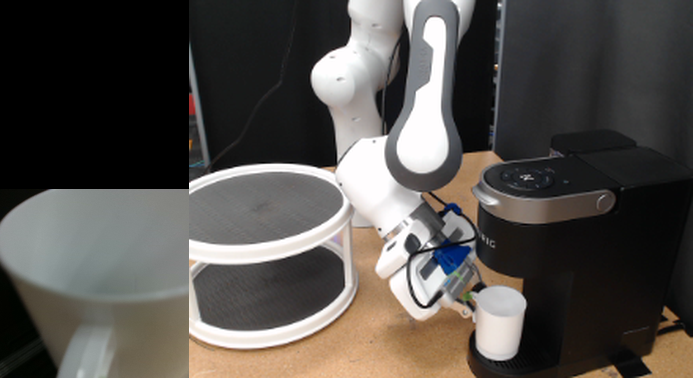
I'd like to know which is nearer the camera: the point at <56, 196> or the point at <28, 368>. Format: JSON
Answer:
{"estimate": "point at <56, 196>"}
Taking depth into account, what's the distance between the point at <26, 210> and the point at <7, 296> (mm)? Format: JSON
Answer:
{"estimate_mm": 68}
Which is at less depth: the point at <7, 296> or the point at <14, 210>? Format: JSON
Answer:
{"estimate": "point at <14, 210>"}
